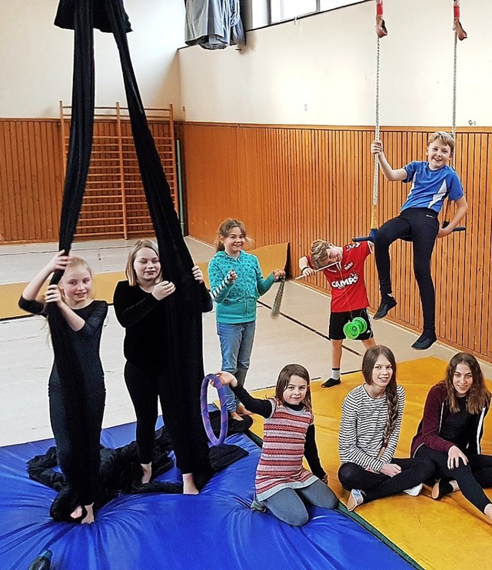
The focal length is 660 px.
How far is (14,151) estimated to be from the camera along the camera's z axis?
10820mm

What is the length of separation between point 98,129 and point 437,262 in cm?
707

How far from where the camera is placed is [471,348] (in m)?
5.66

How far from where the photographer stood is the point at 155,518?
3.24 m

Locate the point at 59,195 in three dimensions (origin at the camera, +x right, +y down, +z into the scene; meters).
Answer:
(-3.16, -1.51, 11.16)

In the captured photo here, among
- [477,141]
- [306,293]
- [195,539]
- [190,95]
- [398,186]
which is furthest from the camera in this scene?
[190,95]

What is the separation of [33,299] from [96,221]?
853 centimetres

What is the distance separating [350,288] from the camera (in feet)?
15.0

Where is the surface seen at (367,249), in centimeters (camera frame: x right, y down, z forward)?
(83, -24, 448)

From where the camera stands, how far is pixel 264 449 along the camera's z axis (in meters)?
3.30

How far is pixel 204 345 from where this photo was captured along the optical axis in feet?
20.5

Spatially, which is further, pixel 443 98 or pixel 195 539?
pixel 443 98

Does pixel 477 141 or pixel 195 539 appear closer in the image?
pixel 195 539

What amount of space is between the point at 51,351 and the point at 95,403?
122 inches

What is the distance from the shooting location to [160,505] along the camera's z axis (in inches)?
133

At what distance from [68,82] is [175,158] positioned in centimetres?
216

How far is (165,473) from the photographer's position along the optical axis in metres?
3.74

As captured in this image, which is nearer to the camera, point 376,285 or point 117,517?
point 117,517

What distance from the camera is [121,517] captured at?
3277 mm

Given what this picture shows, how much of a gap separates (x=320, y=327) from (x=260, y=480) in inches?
137

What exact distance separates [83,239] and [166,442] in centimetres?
740

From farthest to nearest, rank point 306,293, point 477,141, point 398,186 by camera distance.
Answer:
point 306,293 > point 398,186 > point 477,141

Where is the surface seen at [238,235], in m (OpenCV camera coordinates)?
(-0.05, -0.30, 4.07)
